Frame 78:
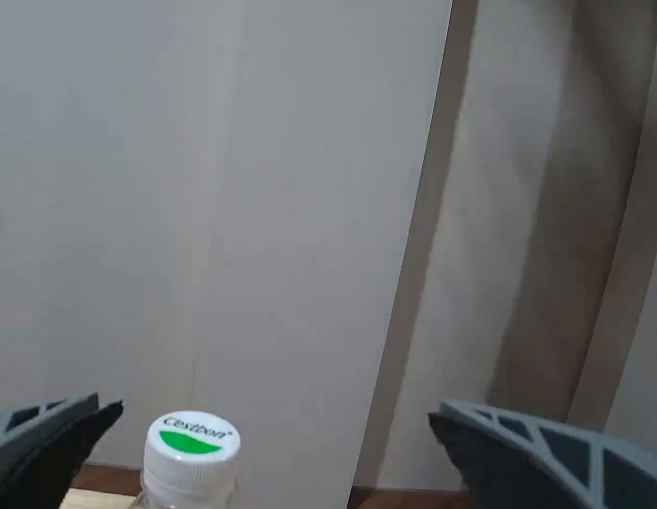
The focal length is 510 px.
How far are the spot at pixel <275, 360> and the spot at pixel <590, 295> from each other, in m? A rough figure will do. 1.1 m
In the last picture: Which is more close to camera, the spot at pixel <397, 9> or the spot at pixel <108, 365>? The spot at pixel <397, 9>
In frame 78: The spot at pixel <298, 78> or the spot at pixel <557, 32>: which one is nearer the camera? The spot at pixel <298, 78>
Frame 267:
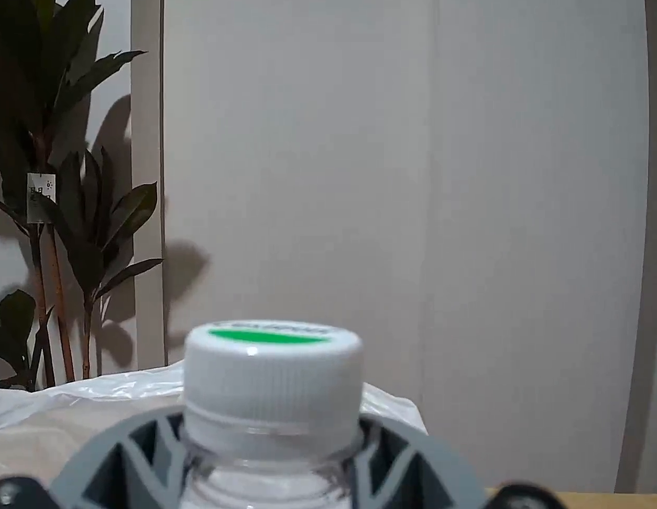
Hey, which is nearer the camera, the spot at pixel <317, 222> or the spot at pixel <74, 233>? The spot at pixel <74, 233>
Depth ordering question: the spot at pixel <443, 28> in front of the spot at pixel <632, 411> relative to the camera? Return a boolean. True
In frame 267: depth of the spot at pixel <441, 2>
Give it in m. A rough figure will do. 1.2 m
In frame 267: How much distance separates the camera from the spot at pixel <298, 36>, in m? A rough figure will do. 1.4 m
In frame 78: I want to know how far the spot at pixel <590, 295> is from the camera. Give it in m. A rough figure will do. 1.7 m
